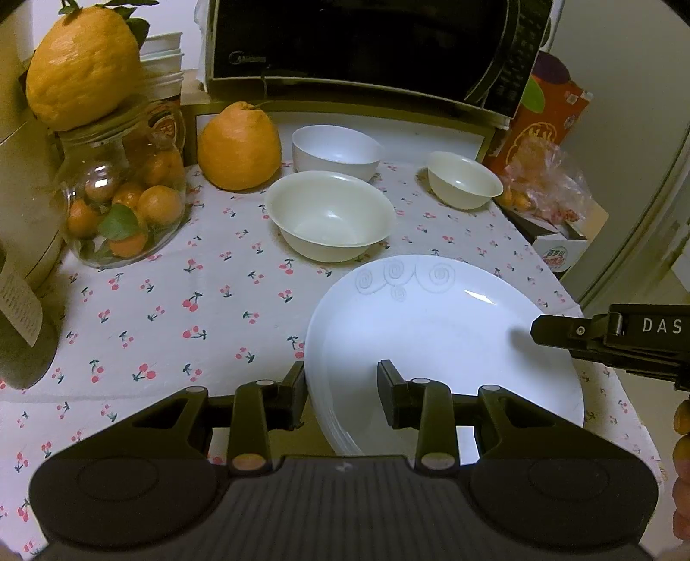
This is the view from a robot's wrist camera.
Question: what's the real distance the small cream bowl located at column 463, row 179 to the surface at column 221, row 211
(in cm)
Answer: A straight line from the small cream bowl located at column 463, row 179 to the surface at column 221, row 211 would be 33.5 cm long.

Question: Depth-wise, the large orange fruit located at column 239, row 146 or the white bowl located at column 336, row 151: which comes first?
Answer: Of the two, the large orange fruit located at column 239, row 146 and the white bowl located at column 336, row 151, the one nearest the camera is the large orange fruit.

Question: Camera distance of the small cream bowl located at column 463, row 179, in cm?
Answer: From the viewpoint of this photo, the small cream bowl located at column 463, row 179 is 42.5 cm away.

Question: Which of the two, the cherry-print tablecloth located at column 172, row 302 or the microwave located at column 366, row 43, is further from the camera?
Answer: Between the cherry-print tablecloth located at column 172, row 302 and the microwave located at column 366, row 43, the one lying at greater depth is the microwave.

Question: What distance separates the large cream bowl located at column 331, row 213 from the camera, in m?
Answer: From the viewpoint of this photo, the large cream bowl located at column 331, row 213 is 0.315 m away.

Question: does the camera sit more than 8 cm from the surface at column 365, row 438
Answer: yep

